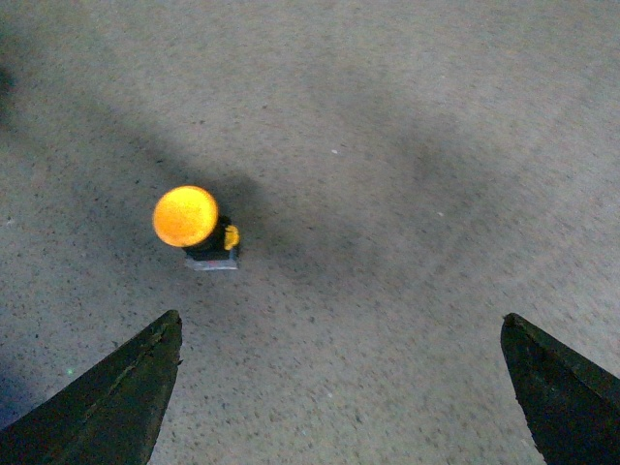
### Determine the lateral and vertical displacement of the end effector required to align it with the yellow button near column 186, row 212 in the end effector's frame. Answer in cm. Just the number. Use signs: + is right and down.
(-8.2, 3.2)

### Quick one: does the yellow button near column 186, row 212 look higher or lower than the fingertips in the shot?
higher

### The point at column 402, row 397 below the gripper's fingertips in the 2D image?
yes

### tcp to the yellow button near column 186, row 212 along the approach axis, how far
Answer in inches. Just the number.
5.1

